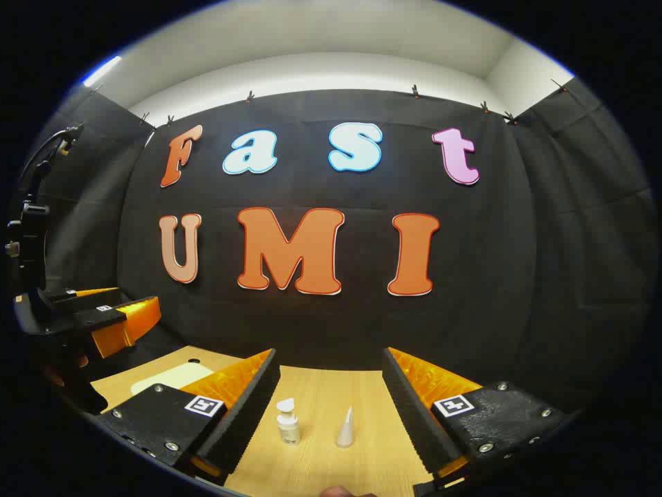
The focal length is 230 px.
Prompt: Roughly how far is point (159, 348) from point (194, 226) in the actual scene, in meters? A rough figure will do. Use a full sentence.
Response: The distance from point (159, 348) to point (194, 226) is 0.63 m.

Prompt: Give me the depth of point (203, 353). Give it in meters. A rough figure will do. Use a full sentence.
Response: The distance from the camera to point (203, 353) comes out to 0.72 m.

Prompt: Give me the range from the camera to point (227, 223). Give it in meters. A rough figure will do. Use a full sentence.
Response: In this image, the depth of point (227, 223) is roughly 0.71 m.

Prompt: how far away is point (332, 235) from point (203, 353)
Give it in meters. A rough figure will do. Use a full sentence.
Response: Point (203, 353) and point (332, 235) are 0.77 m apart.

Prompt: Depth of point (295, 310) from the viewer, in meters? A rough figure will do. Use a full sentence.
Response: From where the picture was taken, point (295, 310) is about 0.70 m away.

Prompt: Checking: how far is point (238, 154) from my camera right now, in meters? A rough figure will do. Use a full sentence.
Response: Along the camera's viewing axis, point (238, 154) is 0.74 m out.

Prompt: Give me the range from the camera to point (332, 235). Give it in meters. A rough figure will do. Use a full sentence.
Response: The z-distance from the camera to point (332, 235) is 0.68 m.

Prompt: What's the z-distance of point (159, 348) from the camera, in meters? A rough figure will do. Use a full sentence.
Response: The depth of point (159, 348) is 0.64 m.

